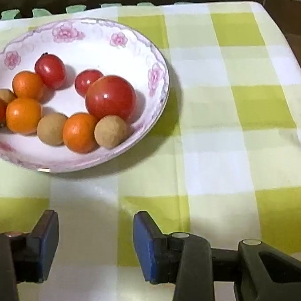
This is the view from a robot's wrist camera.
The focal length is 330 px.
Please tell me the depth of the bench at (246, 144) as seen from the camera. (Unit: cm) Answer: 29.0
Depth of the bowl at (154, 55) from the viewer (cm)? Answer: 30.4
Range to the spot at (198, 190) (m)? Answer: 0.268
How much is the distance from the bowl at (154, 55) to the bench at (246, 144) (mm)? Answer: 118
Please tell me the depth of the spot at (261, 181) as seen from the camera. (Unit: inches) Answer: 10.7
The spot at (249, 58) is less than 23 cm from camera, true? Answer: no
